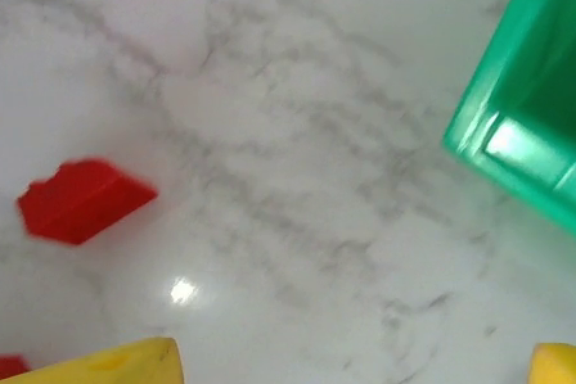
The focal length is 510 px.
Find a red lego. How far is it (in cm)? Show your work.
Location: (67, 207)
Endpoints: (28, 231), (123, 172)
Size in the image = √((123 − 28)² + (231 − 172)²) = 112 px
Physical size ≈ 4.8 cm
Distance = focal length × physical size / size in the image = 510 × 4.8 / 112 = 21.9 cm
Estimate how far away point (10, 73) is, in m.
0.280
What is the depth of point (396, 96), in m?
0.237
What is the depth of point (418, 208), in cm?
22.0
